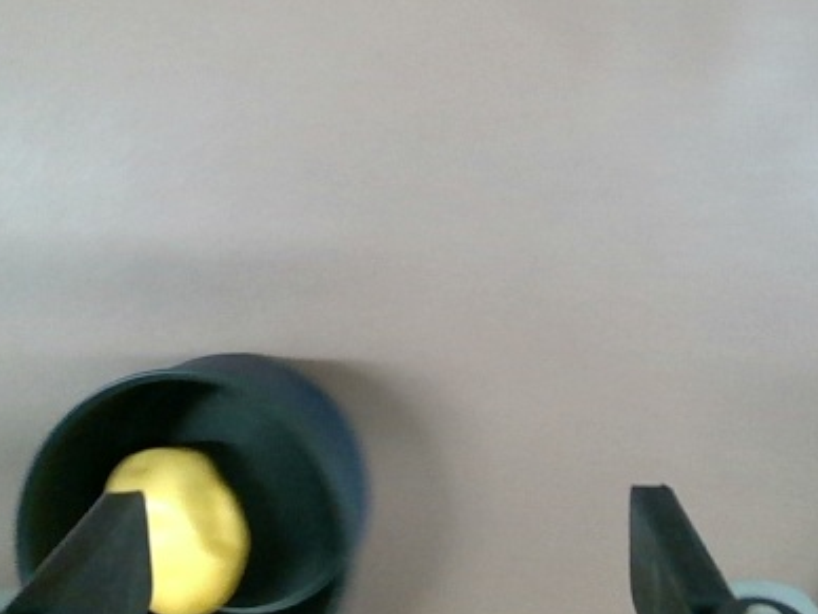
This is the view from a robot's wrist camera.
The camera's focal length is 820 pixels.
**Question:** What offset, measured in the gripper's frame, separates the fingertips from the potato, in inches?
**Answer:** I'd say 4.9 in to the left, 5.8 in down and 10.3 in forward.

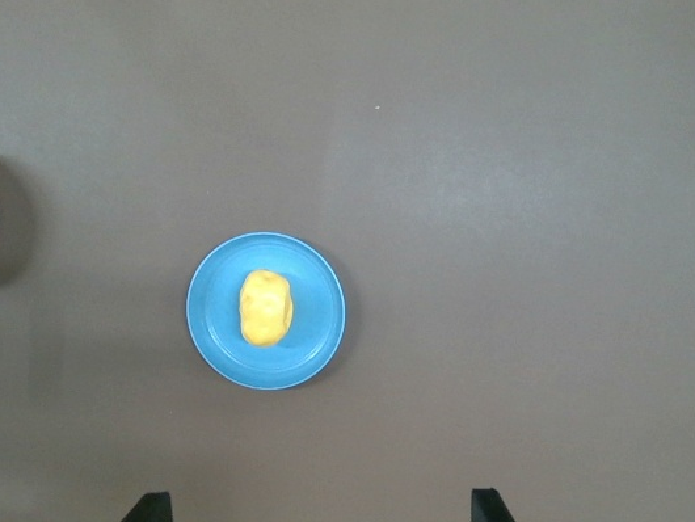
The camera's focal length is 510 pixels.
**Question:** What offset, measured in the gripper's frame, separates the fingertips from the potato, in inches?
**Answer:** I'd say 3.5 in to the left, 0.7 in up and 17.1 in forward.

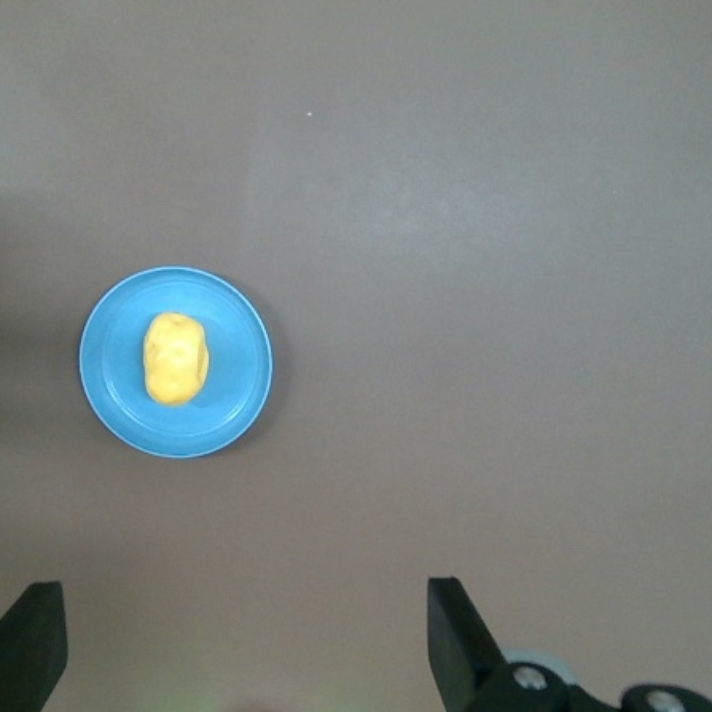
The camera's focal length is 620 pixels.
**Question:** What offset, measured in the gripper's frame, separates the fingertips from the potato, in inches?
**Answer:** I'd say 3.6 in to the left, 0.7 in up and 17.1 in forward.

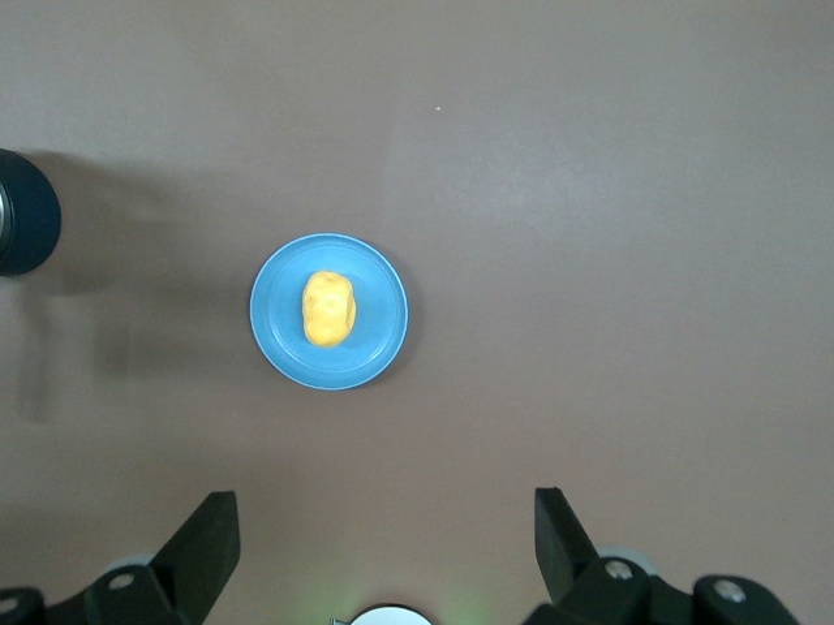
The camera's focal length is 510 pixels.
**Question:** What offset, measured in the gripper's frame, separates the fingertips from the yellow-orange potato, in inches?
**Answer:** I'd say 3.6 in to the left, 0.6 in up and 17.1 in forward.

